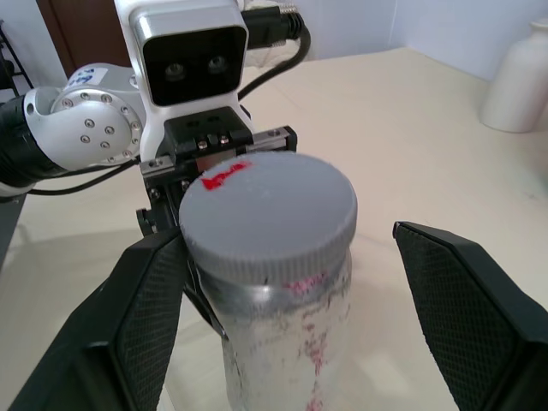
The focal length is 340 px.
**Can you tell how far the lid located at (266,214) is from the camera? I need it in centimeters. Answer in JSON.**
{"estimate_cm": 8.9}

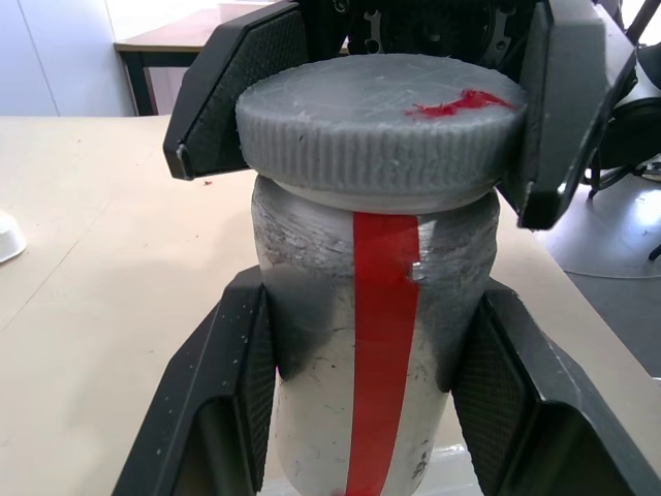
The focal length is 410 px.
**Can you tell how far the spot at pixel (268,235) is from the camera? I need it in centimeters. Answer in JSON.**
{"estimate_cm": 6.8}

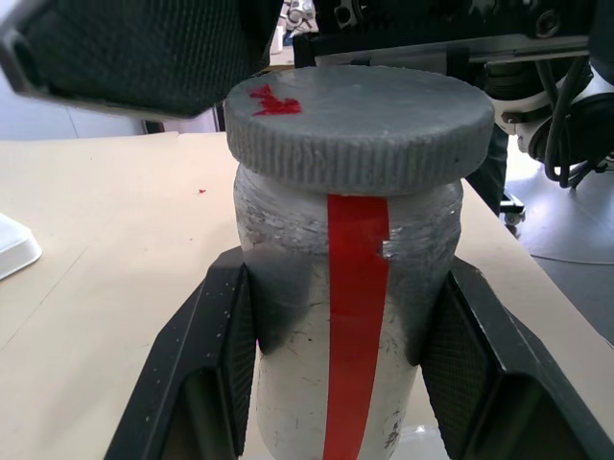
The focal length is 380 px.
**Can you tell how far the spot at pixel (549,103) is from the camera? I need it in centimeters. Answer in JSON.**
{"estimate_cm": 25.8}

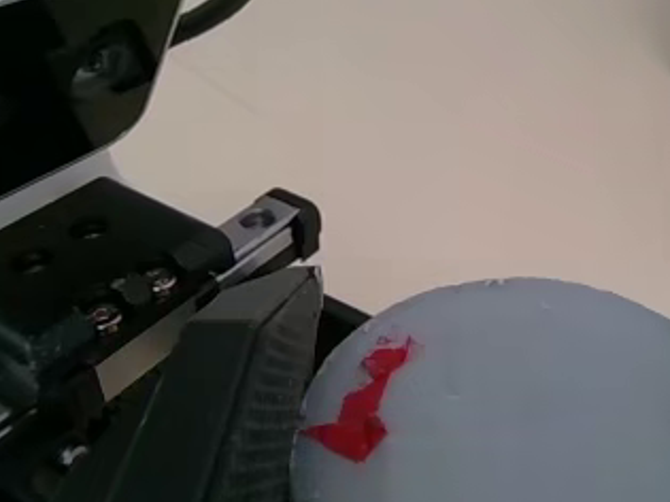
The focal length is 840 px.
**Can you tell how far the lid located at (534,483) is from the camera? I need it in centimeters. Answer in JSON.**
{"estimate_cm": 7.8}

